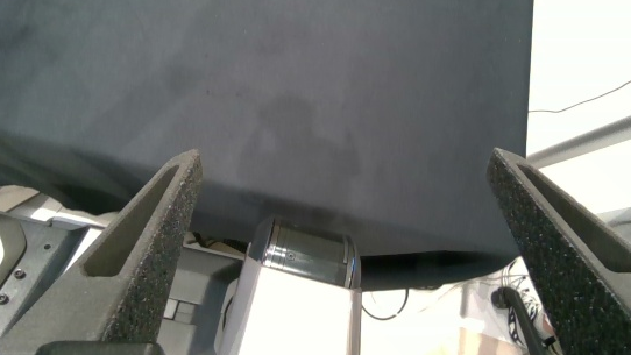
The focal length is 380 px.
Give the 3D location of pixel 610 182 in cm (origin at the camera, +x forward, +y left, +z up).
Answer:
(83.7, -65.1, -1.0)

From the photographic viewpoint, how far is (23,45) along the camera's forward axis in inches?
15.35

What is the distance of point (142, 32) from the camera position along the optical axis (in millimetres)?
418

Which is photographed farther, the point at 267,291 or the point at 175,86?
the point at 175,86

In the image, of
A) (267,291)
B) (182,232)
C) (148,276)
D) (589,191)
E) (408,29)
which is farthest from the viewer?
(589,191)

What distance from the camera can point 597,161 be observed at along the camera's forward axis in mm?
867

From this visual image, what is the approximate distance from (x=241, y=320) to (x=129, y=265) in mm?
176

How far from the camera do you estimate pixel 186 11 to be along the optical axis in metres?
0.434

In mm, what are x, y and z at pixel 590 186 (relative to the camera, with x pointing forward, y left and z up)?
(881, -639, -22)

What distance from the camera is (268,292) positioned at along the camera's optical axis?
248 mm

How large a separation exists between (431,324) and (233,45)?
1.069 metres

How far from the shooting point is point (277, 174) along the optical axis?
41.3 cm

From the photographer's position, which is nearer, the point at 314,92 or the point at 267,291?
the point at 267,291

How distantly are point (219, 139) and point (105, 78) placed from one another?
0.137m

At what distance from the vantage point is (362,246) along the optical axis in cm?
47.3

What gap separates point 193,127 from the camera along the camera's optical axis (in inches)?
15.95

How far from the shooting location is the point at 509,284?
1.219m

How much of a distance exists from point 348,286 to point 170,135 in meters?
0.257

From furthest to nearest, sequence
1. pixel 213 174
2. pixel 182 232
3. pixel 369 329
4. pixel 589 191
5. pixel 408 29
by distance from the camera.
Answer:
pixel 369 329 > pixel 589 191 > pixel 408 29 > pixel 213 174 > pixel 182 232

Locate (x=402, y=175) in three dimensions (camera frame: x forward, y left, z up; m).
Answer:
(0.441, -0.100, 0.003)

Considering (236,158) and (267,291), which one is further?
(236,158)

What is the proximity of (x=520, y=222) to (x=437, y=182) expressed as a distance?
353 mm

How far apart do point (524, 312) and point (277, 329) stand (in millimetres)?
1180
